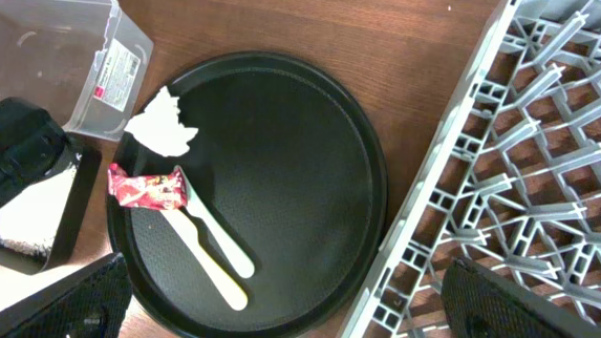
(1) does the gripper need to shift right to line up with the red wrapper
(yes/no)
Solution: No.
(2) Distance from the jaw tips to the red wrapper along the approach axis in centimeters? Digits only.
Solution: 29.5
